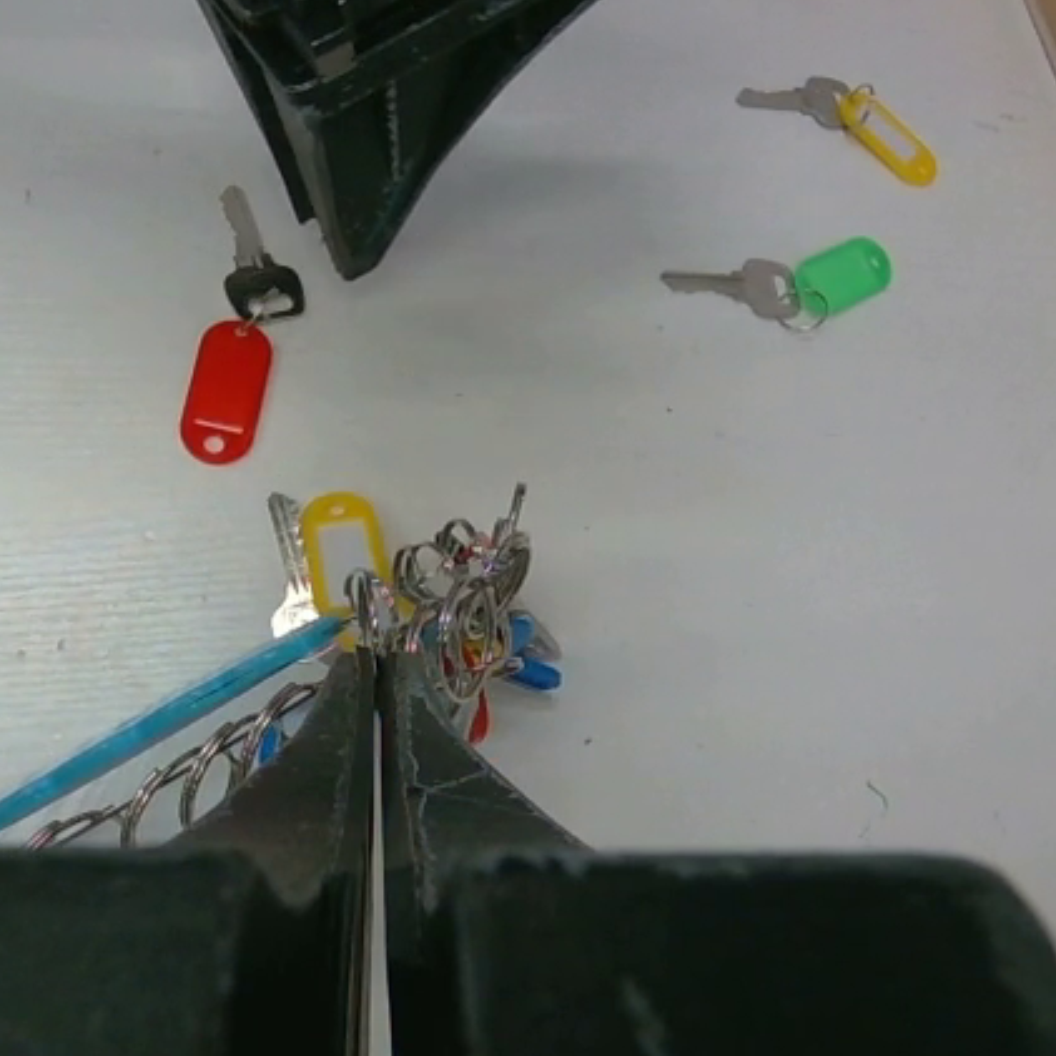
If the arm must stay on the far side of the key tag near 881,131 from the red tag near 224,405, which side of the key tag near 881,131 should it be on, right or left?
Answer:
Right
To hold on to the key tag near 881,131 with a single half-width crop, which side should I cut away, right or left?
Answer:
Left
